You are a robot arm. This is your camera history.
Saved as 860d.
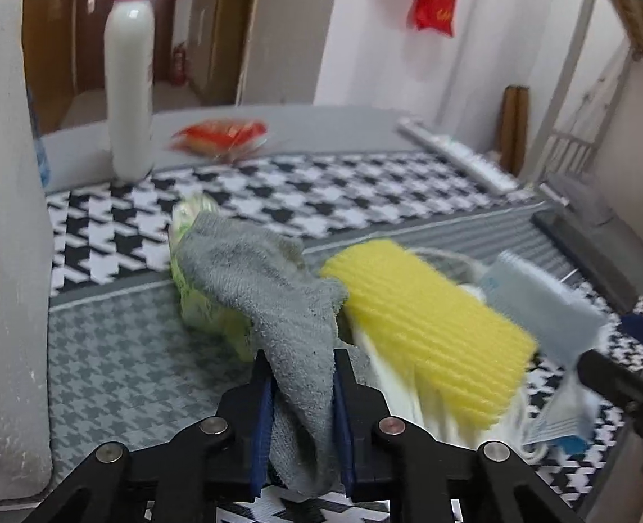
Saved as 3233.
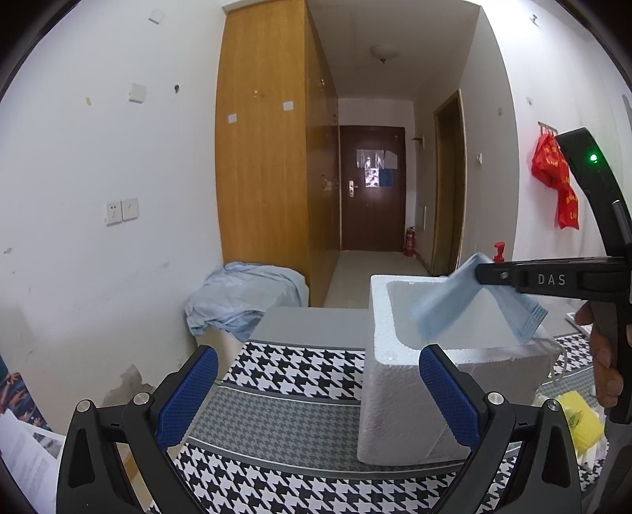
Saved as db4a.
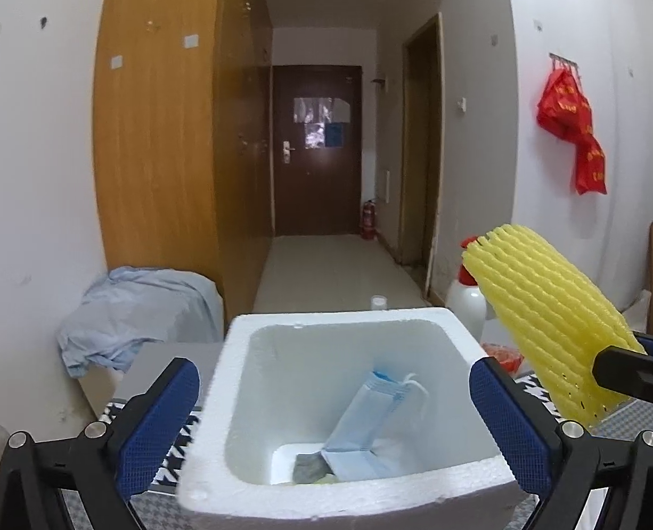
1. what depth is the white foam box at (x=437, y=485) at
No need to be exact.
11cm
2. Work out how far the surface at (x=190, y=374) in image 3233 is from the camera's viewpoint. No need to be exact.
8cm
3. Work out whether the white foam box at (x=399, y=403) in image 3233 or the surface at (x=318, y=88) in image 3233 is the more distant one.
The surface at (x=318, y=88) in image 3233
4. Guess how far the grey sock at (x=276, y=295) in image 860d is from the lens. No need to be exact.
12cm
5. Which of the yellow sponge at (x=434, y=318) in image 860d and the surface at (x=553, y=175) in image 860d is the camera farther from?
The surface at (x=553, y=175) in image 860d
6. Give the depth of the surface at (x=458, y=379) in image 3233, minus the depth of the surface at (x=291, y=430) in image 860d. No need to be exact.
-2cm
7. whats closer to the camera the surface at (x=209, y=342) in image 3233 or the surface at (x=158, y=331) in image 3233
The surface at (x=158, y=331) in image 3233
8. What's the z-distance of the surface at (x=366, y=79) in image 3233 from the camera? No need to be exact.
240cm
